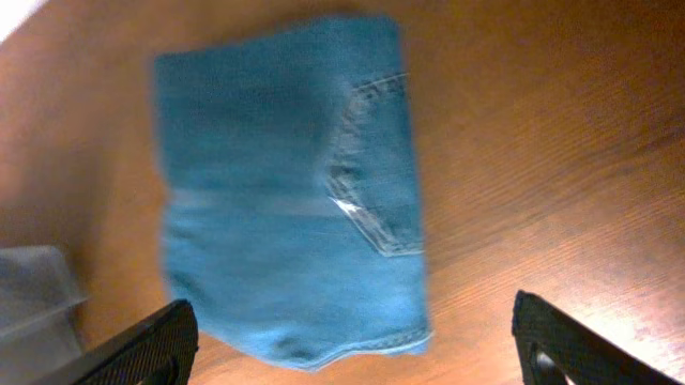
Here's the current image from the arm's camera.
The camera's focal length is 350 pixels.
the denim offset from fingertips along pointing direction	15.7 centimetres.
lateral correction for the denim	Left by 3.6 centimetres.
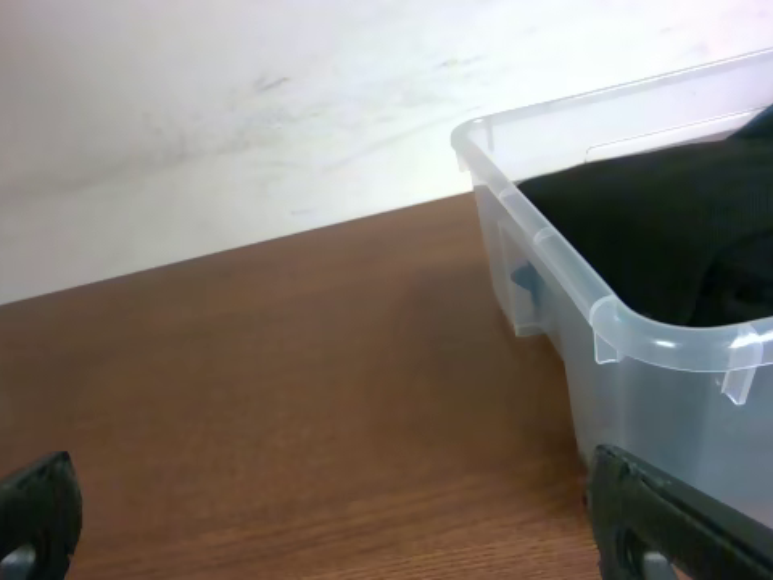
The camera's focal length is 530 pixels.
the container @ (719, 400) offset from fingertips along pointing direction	6.5 centimetres.
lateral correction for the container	Right by 12.5 centimetres.
